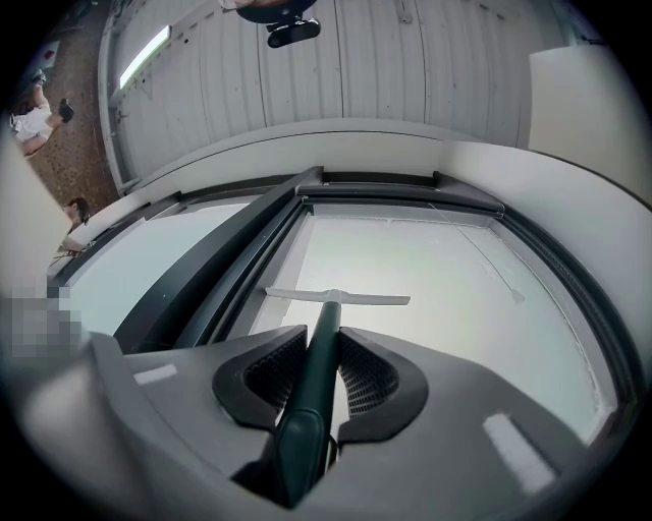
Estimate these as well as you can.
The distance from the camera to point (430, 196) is 421 millimeters.
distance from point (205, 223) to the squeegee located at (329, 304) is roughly 702 millimeters
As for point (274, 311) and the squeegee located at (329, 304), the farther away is point (274, 311).
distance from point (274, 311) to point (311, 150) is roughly 1171 millimeters
